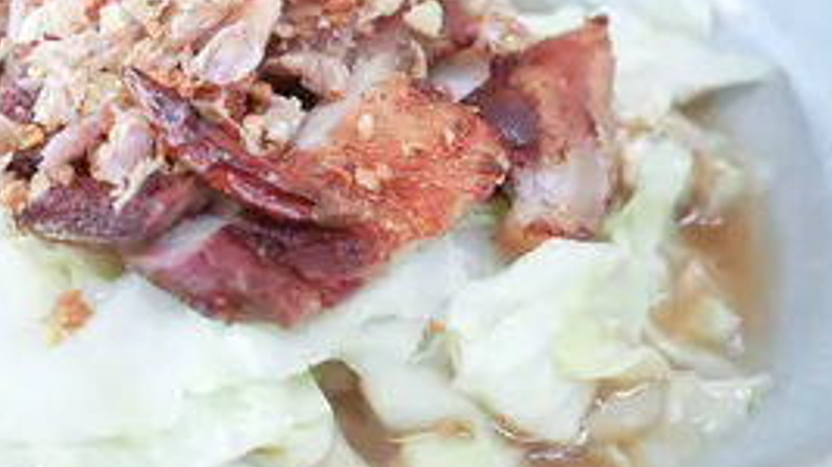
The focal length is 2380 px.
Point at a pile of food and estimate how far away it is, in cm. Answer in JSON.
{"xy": [225, 244], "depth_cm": 32.3}
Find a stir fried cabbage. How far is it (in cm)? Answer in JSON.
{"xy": [207, 384], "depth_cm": 32.3}
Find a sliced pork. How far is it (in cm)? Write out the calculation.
Position in the image: (556, 135)
Edge pixels: (549, 238), (559, 35)
Size in pixels = sqrt((559 - 549)^2 + (238 - 35)^2) = 203 px
Real size ≈ 3.0 cm
Depth = focal length * real size / size in pixels = 2380 * 3.0 / 203 = 35.2 cm
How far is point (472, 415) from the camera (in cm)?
33.5
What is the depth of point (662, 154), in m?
0.365
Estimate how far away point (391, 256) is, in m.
0.330
